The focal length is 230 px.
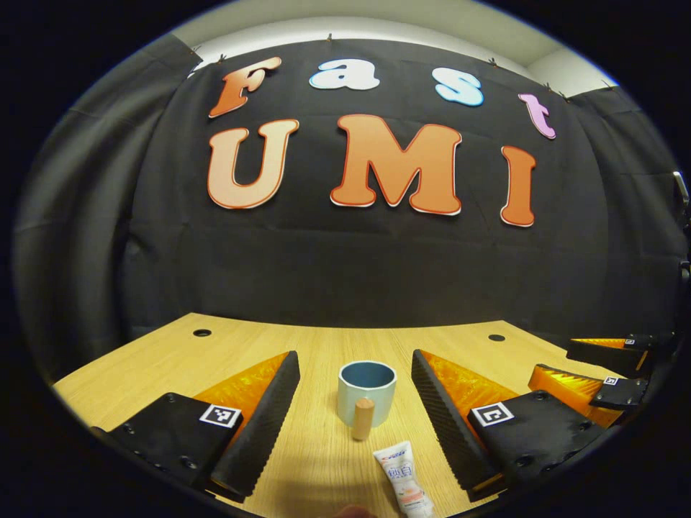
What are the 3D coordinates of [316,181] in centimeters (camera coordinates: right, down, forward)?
(-8.3, -24.8, 61.4)

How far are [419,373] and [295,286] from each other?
579 millimetres

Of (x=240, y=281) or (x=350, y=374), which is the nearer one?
(x=350, y=374)

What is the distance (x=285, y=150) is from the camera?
59.5 cm

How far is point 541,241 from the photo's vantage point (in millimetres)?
596

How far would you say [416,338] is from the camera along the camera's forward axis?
54.3cm

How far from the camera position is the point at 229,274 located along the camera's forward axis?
25.95 inches

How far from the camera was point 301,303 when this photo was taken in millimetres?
672

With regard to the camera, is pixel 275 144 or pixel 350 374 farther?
pixel 275 144

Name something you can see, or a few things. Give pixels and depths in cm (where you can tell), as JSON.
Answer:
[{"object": "wooden desktop", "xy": [240, 352], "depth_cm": 41.6}, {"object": "white toothpaste tube", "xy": [404, 480]}, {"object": "pale blue cup", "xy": [366, 392], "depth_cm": 22.8}]

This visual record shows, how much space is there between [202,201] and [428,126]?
0.76 metres

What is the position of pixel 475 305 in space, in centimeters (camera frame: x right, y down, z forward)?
(43.3, 17.4, 66.8)

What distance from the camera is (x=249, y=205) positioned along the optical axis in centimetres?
62.0

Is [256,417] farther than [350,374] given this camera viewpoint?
No

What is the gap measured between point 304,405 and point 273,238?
50.4cm

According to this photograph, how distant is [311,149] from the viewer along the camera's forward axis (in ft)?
1.96

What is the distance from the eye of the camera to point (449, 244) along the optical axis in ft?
2.10

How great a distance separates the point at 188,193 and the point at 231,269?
13.37 inches
